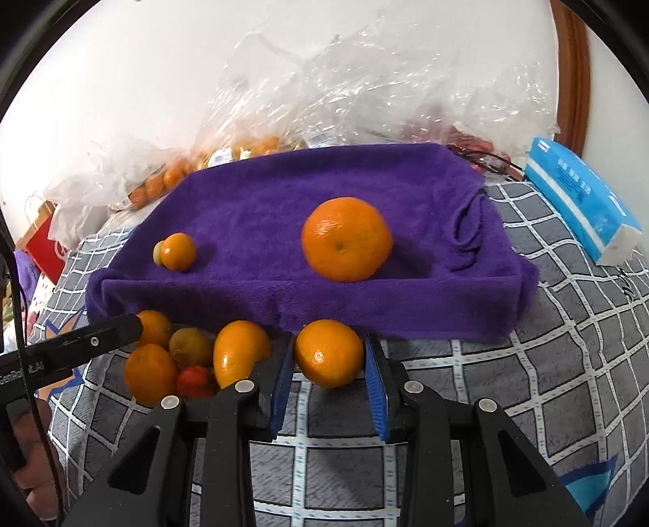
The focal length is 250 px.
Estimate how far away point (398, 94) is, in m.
0.218
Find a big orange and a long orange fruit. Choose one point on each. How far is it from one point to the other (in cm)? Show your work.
Big orange: at (347, 239), depth ≈ 10.7 cm
Long orange fruit: at (237, 355), depth ≈ 11.4 cm
Difference across the image ≈ 7.6 cm
Depth difference = 11.4 − 10.7 = 0.7 cm
Total distance = √(difference across the image² + depth difference²) = √(7.6² + 0.7²) = 7.6 cm
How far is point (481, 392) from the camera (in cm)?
10.2
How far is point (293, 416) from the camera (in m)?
0.111
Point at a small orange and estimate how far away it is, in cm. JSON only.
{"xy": [177, 251], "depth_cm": 18.1}
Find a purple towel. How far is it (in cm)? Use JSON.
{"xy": [284, 211], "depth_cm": 23.3}
